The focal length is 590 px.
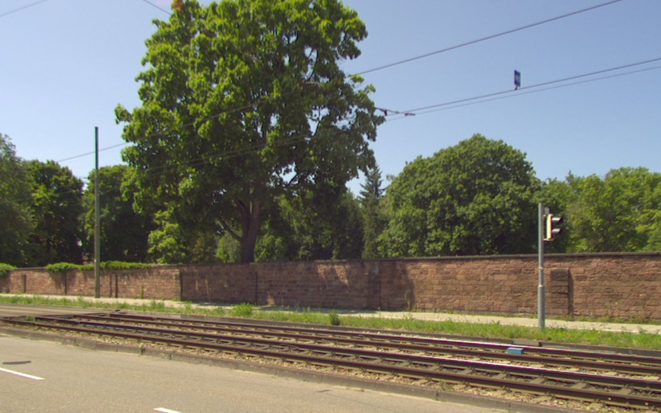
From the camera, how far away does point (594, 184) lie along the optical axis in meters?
75.5

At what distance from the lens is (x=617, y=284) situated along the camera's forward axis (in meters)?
18.1

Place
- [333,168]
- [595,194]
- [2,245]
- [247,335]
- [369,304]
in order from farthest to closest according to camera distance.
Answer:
[595,194] > [2,245] > [333,168] > [369,304] > [247,335]

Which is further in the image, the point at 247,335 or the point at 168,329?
the point at 168,329

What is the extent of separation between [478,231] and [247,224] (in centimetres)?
3642

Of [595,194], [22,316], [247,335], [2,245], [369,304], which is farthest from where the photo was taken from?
[595,194]

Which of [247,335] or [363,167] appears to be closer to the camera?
[247,335]

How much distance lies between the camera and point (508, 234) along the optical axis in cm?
6587

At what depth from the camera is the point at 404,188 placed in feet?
223

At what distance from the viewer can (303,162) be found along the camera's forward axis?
99.5 ft

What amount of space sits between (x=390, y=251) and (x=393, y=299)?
44744 mm

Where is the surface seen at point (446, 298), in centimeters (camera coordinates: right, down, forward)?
(428, 331, 2170)

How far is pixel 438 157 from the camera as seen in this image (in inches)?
2742

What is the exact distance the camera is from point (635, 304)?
17721 millimetres

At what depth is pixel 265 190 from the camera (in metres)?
30.1

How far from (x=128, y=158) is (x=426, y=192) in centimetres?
4104

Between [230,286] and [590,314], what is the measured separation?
673 inches

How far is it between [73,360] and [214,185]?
13929 mm

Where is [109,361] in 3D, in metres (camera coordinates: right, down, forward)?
(-4.59, 3.12, 11.85)

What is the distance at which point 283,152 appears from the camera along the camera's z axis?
30574 mm

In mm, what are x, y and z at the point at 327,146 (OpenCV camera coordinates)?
(-145, -2419, 24821)

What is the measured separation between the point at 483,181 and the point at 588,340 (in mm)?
51427

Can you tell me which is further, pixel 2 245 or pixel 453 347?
pixel 2 245
